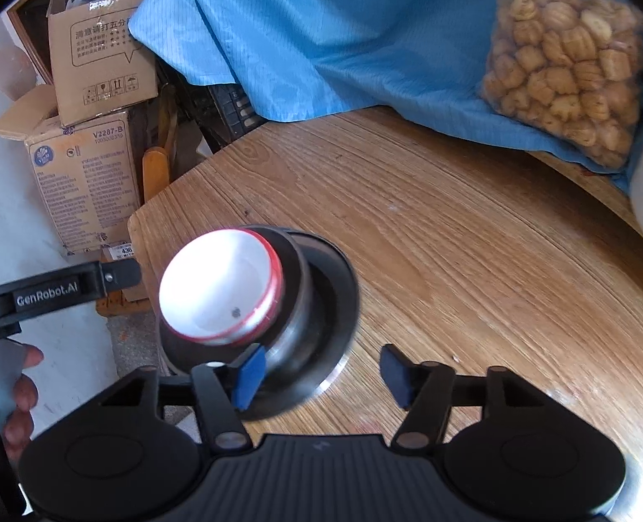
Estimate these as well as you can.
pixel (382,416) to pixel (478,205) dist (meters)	0.211
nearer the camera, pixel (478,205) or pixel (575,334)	pixel (575,334)
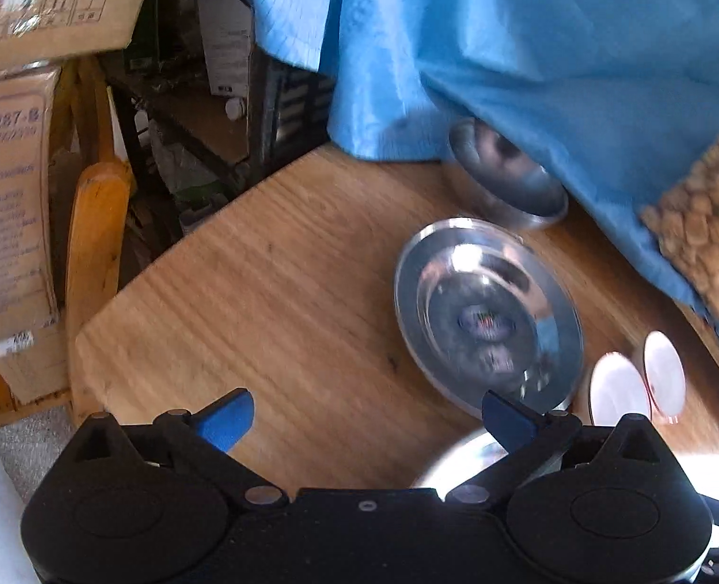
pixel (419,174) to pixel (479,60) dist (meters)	0.124
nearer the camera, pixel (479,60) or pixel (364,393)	pixel (364,393)
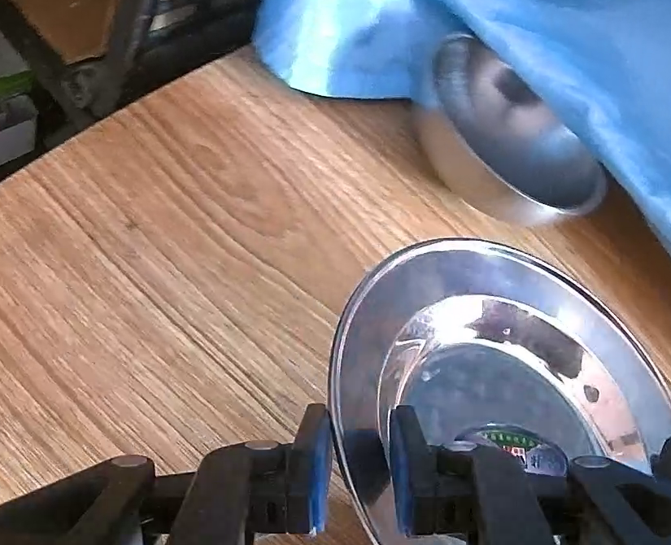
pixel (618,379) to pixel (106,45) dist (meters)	0.279
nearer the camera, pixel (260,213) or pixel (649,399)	pixel (649,399)
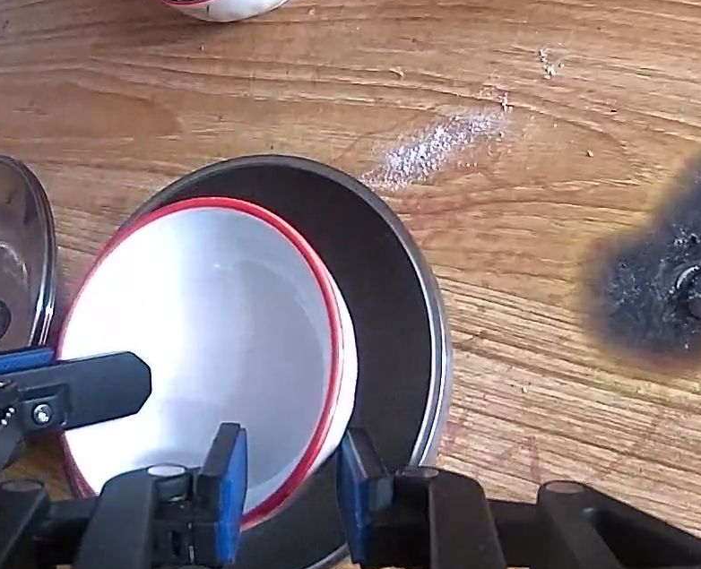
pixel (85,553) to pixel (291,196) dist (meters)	0.123
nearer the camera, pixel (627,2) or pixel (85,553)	pixel (85,553)
